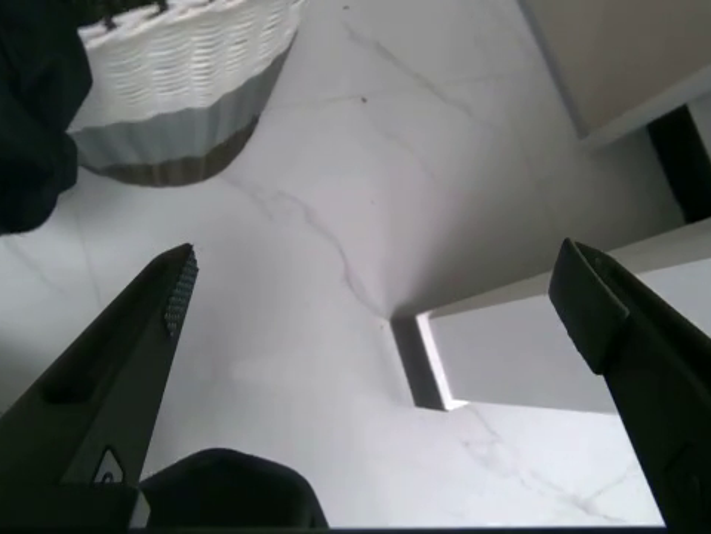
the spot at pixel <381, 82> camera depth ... 877 mm
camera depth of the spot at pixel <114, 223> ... 676 mm
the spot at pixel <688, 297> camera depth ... 360 mm
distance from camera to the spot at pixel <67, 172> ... 348 mm
